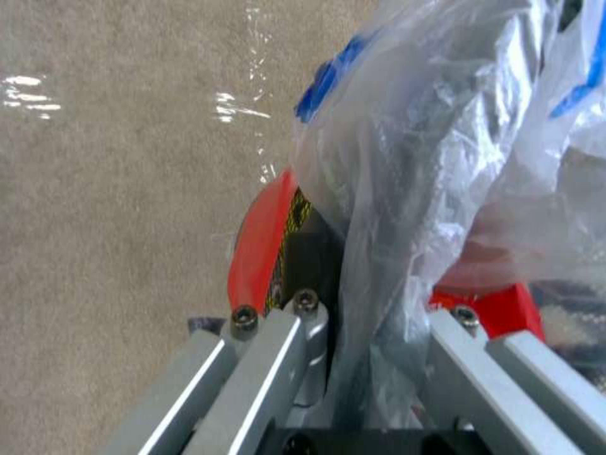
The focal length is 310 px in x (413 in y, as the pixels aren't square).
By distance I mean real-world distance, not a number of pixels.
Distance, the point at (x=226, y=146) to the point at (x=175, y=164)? about 3 inches
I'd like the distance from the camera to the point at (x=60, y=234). about 14 inches
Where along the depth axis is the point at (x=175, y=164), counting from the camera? about 16 inches
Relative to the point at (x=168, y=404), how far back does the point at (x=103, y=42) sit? about 13 inches
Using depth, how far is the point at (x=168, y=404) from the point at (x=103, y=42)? about 17 inches
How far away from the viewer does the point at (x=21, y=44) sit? about 14 inches
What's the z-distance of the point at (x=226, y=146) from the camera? about 17 inches
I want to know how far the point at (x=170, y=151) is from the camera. about 16 inches
